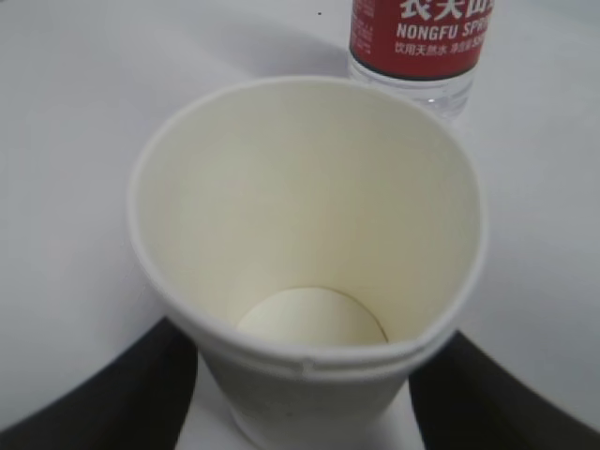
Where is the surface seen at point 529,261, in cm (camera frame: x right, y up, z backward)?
(8.7, -2.0, -17.6)

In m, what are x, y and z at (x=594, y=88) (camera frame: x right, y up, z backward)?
(0.166, 0.068, -0.262)

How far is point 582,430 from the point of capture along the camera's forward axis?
0.071 meters

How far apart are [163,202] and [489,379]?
0.073m

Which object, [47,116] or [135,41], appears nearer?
[47,116]

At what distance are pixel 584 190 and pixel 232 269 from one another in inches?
6.31

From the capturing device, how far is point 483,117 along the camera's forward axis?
0.243 metres

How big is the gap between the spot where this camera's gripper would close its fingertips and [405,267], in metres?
0.032

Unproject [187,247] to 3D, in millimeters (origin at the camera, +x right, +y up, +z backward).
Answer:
(-27, -9, -111)

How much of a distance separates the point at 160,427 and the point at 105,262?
0.100m

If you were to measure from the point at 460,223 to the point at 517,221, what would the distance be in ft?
0.350

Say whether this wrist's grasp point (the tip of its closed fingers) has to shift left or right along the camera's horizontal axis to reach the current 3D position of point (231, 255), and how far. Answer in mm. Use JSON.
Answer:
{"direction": "left", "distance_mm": 22}

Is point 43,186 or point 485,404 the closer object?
point 485,404

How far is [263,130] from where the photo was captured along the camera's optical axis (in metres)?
0.117

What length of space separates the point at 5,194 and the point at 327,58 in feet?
0.630

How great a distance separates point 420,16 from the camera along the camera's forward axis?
189 millimetres

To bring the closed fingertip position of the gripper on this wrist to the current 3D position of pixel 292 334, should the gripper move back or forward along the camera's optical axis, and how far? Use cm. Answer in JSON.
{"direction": "forward", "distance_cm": 3.3}

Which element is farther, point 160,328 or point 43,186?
point 43,186

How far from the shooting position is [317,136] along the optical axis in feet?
0.395

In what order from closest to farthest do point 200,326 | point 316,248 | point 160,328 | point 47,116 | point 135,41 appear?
point 200,326
point 160,328
point 316,248
point 47,116
point 135,41

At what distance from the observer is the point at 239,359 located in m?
0.074

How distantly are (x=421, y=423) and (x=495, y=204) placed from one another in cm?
11.6

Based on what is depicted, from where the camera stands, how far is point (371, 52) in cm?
20.9

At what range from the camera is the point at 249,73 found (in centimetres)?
27.9

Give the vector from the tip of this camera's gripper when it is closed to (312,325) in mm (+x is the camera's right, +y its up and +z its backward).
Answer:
(2, -7, -35)

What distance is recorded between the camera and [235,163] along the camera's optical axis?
0.118 m

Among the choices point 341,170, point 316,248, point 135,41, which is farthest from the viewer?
point 135,41
